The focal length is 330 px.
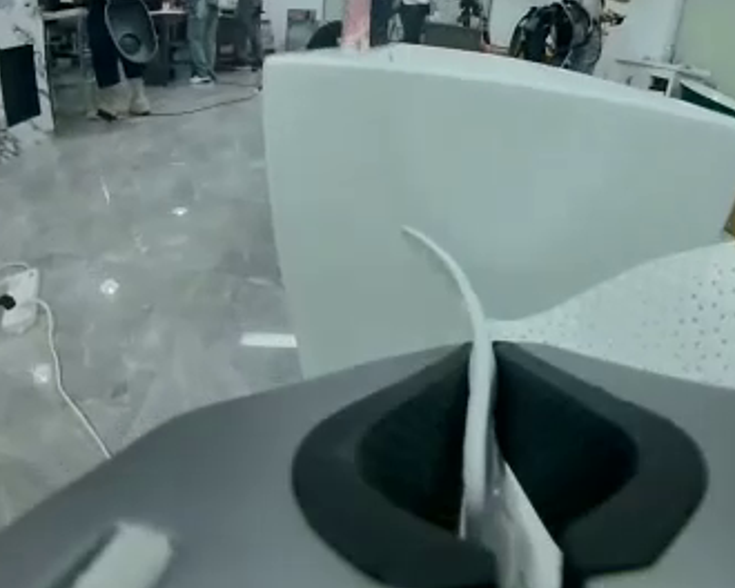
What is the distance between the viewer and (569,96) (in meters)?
0.27

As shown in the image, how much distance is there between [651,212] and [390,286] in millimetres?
390

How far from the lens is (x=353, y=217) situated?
40.7 cm

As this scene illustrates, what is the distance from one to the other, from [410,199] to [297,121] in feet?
0.51

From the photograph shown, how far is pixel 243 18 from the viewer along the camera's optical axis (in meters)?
3.78

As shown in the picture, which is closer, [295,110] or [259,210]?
[295,110]

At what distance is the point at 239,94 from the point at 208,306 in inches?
110.29

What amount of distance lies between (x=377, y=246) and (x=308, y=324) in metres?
0.18

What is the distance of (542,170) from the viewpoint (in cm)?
33.4

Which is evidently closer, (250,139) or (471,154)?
(471,154)

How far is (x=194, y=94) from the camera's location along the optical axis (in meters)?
2.84

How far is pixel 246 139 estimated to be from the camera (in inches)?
73.96

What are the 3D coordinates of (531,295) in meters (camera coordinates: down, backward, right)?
(0.012, -0.466, 0.236)

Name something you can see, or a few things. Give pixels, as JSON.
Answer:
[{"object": "mat", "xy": [479, 375]}]

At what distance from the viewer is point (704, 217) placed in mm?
342

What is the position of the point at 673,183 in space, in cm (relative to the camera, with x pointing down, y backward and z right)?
(-12.6, -31.6, 41.4)

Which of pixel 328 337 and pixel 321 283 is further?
pixel 328 337

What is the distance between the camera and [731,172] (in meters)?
0.28
